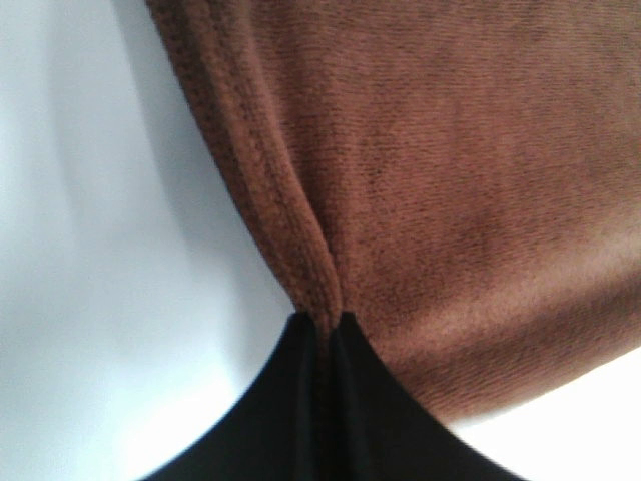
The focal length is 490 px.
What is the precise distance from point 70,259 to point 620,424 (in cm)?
25.3

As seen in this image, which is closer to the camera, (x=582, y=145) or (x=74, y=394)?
(x=74, y=394)

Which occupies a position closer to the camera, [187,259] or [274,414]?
[274,414]

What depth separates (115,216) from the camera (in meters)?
0.117

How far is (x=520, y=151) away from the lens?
0.183 m

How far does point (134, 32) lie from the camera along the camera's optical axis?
111 millimetres

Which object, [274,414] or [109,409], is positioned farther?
[109,409]

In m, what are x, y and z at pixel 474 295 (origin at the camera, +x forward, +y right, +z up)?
(0.172, 0.054, -0.026)

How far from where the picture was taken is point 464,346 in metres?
0.171

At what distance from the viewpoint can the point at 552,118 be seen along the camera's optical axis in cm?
19.1

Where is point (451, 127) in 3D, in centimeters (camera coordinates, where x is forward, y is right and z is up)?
(16.8, 4.5, 3.1)

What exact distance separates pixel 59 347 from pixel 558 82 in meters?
0.189

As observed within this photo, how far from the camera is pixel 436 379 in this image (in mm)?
166

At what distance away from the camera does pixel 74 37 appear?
0.106 meters

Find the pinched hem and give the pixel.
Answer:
(300, 242)

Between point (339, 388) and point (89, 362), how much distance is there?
6.8 cm

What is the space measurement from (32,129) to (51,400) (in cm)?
6.3

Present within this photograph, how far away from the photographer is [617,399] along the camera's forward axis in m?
0.233
